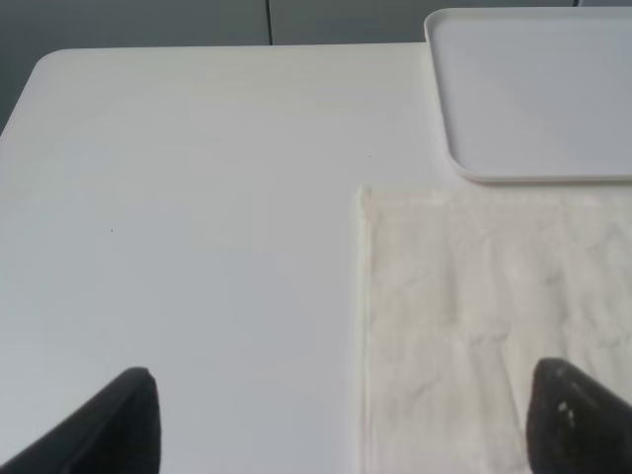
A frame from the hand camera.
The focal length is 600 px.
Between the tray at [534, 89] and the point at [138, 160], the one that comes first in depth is the point at [138, 160].
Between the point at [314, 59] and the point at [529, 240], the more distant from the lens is the point at [314, 59].
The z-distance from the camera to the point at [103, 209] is 48.3 cm.
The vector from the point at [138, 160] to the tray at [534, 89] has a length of 38.7 cm.
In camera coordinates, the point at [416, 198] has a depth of 49.8 cm.
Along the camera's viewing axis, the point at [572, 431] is 10.4 cm out.
